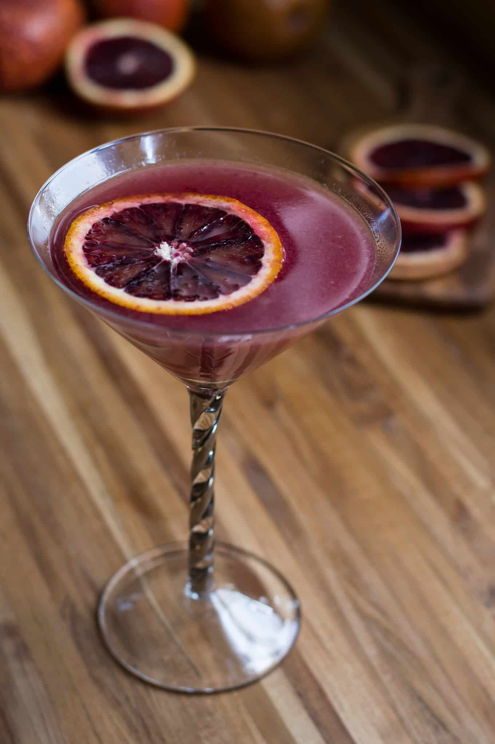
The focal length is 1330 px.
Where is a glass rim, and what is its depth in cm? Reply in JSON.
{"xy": [214, 334], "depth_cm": 35.9}
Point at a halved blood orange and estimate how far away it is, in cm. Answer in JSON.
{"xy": [174, 253], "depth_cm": 38.6}
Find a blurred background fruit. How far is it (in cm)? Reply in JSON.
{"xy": [128, 65], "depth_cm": 70.2}
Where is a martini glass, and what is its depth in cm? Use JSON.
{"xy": [202, 578], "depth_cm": 47.9}
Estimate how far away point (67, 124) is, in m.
0.69
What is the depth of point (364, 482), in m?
0.52
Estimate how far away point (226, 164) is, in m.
0.43
